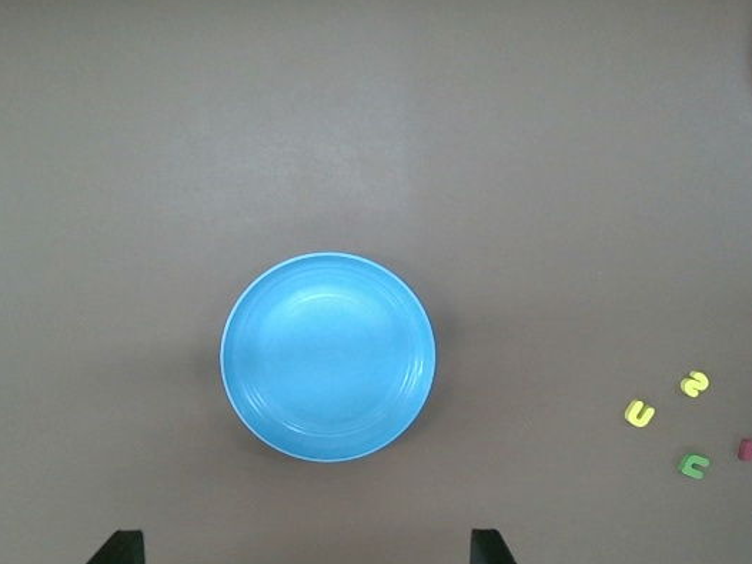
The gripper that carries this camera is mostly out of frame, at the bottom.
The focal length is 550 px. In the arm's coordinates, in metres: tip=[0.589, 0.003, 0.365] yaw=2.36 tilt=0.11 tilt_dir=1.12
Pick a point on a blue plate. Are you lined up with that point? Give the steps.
Blue plate: at (328, 341)
Spot straight below the gripper: (319, 325)
Gap right in the picture ≈ 0.008 m
Gap up in the picture ≈ -0.016 m
Picture right, in the arm's axes = (cos(yaw), sin(yaw)) = (cos(2.36), sin(2.36)) = (-0.710, 0.704)
Picture up, in the arm's axes = (-sin(yaw), cos(yaw)) = (-0.704, -0.710)
Move = gap right * picture right + gap up * picture up = 0.008 * (-0.710, 0.704) + (-0.016) * (-0.704, -0.710) = (0.006, 0.017) m
Target = tip + move = (0.589, 0.003) + (0.006, 0.017) = (0.595, 0.020) m
Distance to move = sqrt(0.006^2 + 0.017^2) = 0.018 m
Lined up (within 0.02 m)? 0.018 < 0.02, so yes
